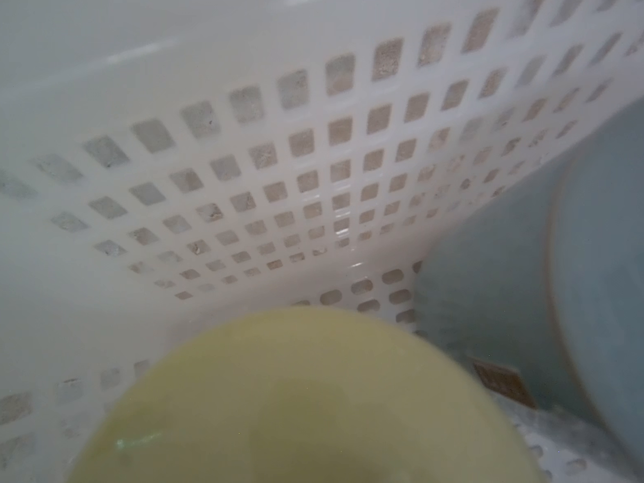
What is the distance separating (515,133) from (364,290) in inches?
3.06

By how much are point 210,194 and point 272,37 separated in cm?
3.9

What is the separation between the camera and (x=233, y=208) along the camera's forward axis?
3.17 inches

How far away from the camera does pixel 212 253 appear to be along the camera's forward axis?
0.10 metres

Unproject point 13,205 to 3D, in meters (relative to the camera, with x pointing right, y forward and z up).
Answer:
(-0.067, 0.057, 0.007)

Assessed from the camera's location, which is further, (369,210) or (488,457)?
(369,210)

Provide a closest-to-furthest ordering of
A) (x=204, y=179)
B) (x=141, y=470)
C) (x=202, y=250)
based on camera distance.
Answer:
1. (x=141, y=470)
2. (x=204, y=179)
3. (x=202, y=250)

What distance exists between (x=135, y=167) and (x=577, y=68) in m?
0.12

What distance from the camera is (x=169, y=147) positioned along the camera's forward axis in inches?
2.34

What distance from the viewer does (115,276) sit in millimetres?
84

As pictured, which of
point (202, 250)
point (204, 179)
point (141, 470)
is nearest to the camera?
point (141, 470)

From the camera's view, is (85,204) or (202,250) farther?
(202,250)

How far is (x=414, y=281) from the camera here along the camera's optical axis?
12.3 centimetres

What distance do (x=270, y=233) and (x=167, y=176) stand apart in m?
0.04

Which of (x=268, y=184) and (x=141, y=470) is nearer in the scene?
(x=141, y=470)

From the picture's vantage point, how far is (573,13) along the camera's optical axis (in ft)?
0.22

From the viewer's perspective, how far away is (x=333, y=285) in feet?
0.41

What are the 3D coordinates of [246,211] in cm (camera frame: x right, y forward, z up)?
(-2.3, 8.4, 0.8)

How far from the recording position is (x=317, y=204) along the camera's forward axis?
91 mm

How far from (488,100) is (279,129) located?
0.06 meters

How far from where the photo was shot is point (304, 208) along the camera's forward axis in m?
0.09

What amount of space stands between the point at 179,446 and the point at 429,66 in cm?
9.1

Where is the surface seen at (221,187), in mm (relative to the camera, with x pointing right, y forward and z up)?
(-27, 73, 13)
